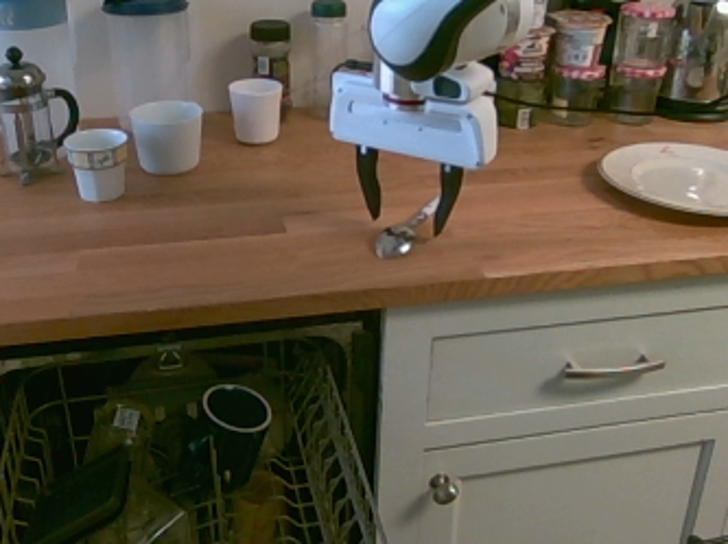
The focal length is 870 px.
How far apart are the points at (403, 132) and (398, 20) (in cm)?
21.7
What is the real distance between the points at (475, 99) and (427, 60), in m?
0.148
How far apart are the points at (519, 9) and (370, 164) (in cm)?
27.4
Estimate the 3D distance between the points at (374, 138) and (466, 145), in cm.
11.5
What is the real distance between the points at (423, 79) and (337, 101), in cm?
21.8
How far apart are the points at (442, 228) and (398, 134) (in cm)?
12.3
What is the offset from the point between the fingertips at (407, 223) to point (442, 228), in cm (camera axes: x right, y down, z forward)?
3.6, 0.5, -3.5
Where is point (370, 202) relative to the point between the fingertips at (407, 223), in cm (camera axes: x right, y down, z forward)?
-4.4, -2.6, 0.7
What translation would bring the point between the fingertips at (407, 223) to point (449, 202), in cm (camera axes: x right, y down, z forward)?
4.1, -2.6, -5.3
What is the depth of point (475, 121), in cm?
91.6
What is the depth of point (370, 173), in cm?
103.9
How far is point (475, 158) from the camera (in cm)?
93.9
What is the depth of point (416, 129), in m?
0.970
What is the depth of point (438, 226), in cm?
101.2
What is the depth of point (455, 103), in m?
0.919
